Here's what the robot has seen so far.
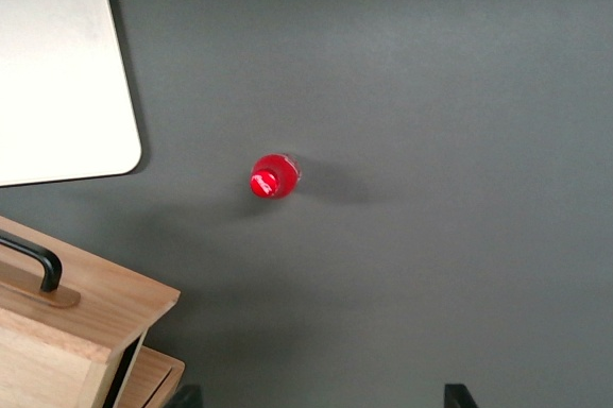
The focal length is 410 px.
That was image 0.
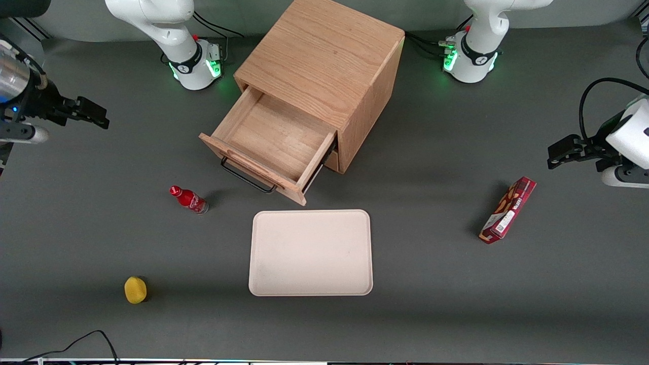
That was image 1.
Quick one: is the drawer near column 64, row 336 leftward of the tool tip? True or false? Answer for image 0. true
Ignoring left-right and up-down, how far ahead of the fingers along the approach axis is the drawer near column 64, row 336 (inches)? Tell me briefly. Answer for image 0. 5.7 inches forward.
